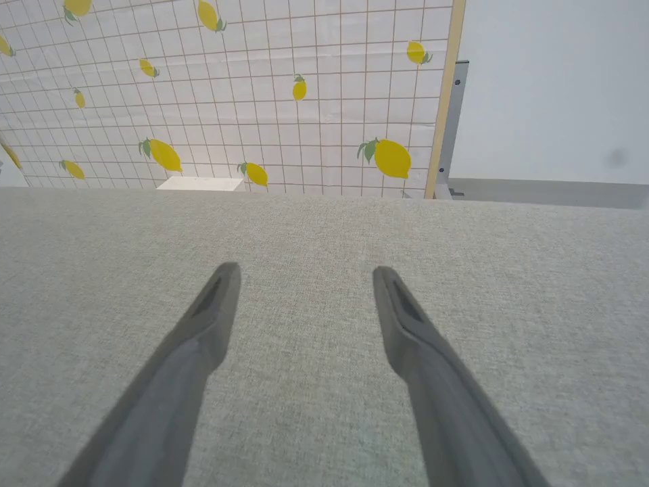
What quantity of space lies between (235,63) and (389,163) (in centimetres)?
40.5

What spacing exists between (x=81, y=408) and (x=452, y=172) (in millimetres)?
974

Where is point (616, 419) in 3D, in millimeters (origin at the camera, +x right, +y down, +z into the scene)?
(111, 67, 133)

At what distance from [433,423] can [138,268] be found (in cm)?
20.8

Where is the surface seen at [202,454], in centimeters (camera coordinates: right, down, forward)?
(-4.6, 7.9, 12.0)

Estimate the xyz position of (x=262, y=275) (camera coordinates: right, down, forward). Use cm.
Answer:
(-3.8, 2.0, 20.4)

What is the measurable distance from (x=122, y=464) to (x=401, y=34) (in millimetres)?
740

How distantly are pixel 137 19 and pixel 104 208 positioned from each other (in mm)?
629

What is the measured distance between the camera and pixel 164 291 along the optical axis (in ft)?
0.637

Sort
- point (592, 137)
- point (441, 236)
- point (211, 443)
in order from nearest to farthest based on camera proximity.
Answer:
point (211, 443), point (441, 236), point (592, 137)

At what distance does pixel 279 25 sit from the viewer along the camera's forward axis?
0.651m

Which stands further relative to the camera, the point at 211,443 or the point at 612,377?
the point at 612,377

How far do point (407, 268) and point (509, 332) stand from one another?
0.203 ft

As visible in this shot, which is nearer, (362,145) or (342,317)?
(342,317)

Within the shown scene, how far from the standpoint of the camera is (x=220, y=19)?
658 mm

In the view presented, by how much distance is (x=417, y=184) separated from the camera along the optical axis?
795 mm

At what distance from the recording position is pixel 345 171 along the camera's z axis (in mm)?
808

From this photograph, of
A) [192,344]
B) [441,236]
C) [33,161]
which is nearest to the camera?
[192,344]

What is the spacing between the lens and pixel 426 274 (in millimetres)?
203

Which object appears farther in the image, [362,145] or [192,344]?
[362,145]

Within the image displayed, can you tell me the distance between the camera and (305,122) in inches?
29.76

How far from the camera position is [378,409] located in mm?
136

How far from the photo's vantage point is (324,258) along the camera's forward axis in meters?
0.219
